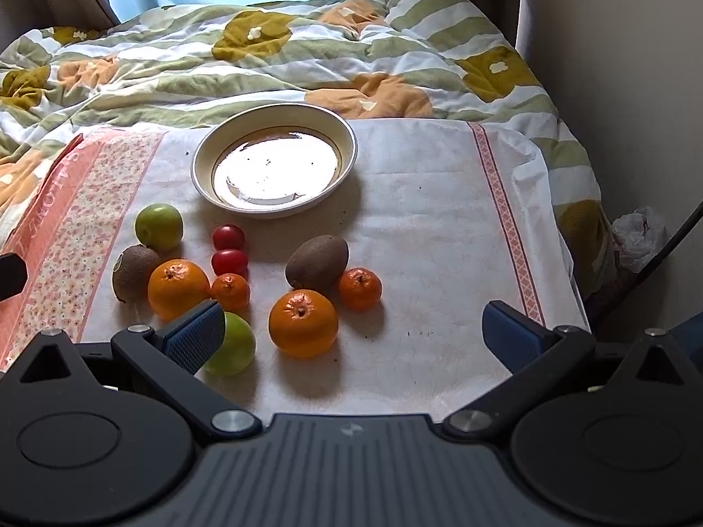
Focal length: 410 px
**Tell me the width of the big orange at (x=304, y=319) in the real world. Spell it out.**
fifty-eight millimetres

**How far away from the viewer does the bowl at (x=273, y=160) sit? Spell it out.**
five hundred one millimetres

